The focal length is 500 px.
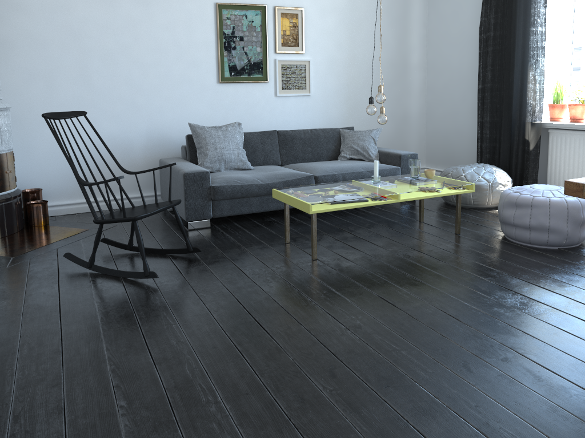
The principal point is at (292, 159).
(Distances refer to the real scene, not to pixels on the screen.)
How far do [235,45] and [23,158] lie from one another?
2.30 m

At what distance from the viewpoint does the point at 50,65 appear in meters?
4.55

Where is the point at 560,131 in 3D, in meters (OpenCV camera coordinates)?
(2.55, -0.26, 4.79)

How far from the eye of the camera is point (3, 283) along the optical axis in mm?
3015

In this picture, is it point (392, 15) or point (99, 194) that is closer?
point (99, 194)

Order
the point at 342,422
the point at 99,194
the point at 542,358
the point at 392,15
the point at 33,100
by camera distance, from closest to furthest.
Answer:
the point at 342,422
the point at 542,358
the point at 33,100
the point at 99,194
the point at 392,15

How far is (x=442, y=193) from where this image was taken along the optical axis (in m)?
3.68

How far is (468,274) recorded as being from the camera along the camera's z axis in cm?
302

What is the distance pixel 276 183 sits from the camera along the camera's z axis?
14.3 ft

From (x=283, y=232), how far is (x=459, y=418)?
2.40 meters

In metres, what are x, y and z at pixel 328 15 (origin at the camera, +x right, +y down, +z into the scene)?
(0.41, -1.63, 5.71)

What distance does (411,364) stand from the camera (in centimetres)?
204

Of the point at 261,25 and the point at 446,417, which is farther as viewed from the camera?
the point at 261,25

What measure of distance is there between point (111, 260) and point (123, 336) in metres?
1.17

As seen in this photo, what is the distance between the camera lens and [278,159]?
5.16 meters

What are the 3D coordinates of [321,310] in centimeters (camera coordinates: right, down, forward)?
(15, 77, 256)

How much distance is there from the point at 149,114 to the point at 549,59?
4.07m

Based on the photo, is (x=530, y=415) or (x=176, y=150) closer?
(x=530, y=415)

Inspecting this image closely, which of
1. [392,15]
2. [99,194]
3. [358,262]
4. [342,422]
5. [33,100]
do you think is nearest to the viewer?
[342,422]

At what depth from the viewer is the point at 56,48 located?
456 cm

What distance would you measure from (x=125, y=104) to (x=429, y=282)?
3.34 m

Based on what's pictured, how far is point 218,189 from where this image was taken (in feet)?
13.5

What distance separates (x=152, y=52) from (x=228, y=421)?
3.93 meters
